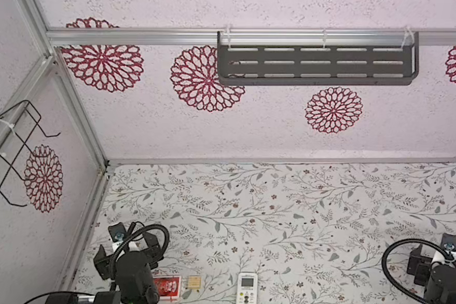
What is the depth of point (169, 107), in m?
1.126
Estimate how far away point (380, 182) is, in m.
1.181
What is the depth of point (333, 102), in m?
1.129
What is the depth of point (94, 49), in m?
0.985
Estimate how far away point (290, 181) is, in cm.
119.0
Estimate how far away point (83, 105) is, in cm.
110.3
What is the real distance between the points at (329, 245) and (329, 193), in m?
0.182
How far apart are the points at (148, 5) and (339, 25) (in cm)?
45.8
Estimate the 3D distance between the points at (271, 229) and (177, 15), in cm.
58.9
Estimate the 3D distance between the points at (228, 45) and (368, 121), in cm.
48.7
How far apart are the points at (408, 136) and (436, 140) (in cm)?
9.4
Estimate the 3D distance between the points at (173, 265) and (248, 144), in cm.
46.2
